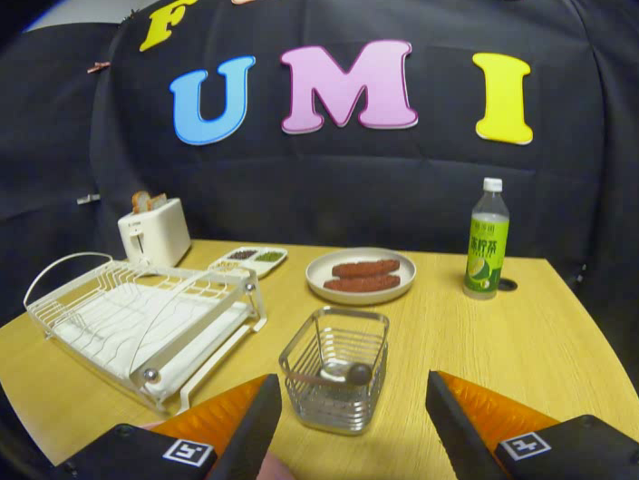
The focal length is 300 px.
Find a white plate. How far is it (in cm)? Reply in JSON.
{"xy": [369, 254], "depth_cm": 60.7}
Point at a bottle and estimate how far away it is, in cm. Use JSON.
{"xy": [489, 213], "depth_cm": 40.2}
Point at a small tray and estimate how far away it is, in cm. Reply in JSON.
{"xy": [248, 260], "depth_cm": 62.0}
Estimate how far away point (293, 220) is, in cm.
77.7
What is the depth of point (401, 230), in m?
0.739
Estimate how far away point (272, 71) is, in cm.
61.7
